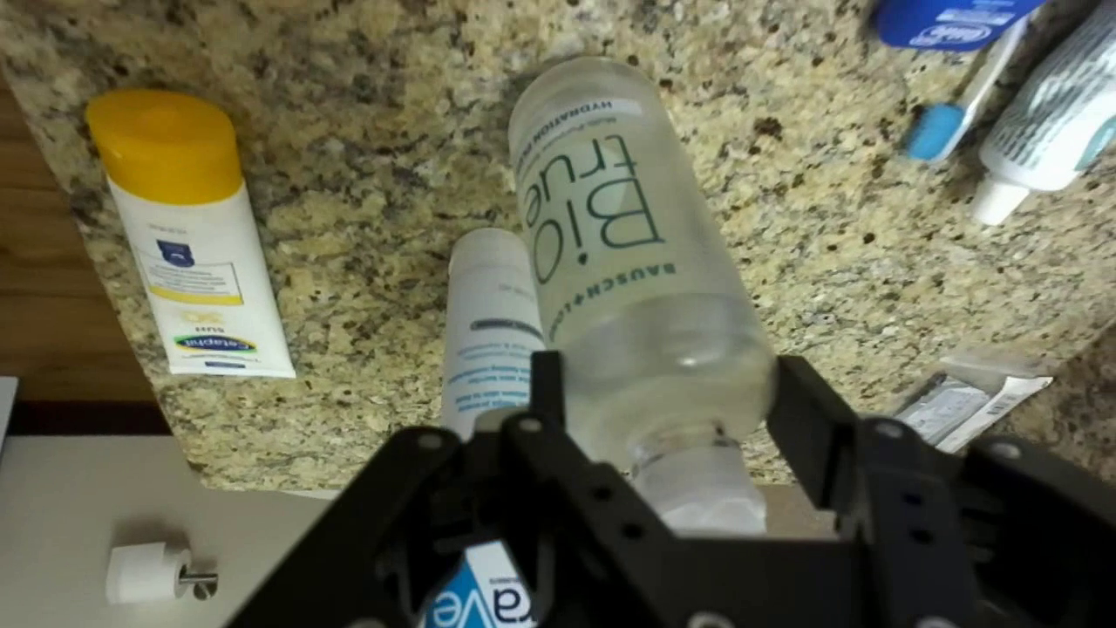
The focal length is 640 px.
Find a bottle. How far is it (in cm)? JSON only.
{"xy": [652, 328], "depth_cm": 15.3}
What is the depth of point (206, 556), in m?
1.36
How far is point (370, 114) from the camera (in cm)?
24.1
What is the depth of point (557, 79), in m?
0.23
